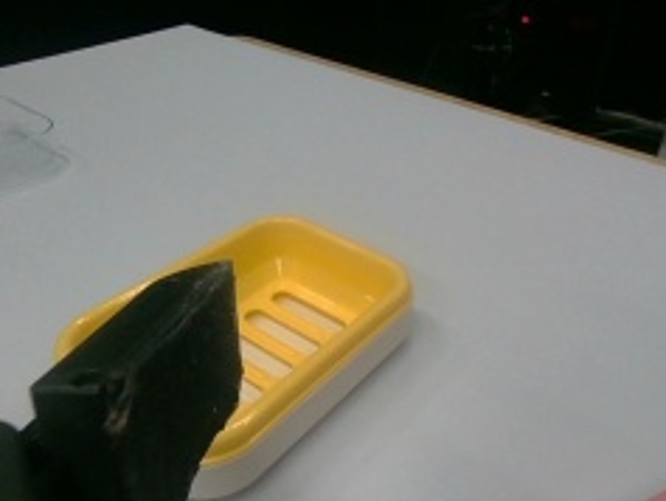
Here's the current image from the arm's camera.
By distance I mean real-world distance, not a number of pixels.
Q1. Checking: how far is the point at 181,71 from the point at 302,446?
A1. Just about 45.0cm.

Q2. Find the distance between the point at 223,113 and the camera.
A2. That's 51.3cm.

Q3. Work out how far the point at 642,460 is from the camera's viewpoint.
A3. That's 22.6cm.

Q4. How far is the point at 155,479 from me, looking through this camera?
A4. I'd say 6.8cm.

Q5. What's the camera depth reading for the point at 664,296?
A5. It's 31.0cm away.

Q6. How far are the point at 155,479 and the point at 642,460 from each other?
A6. ~22.0cm

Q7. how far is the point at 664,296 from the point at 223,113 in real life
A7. They're about 36.1cm apart.

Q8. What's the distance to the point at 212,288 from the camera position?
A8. The depth is 7.9cm.

